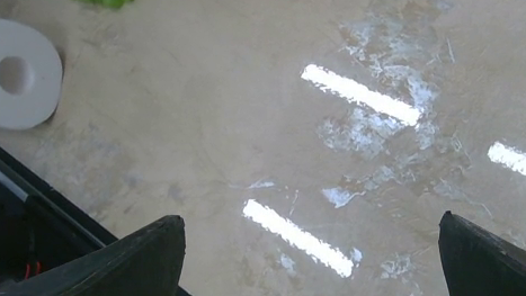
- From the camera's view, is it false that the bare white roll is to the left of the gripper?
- no
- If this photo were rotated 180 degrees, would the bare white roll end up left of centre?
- no
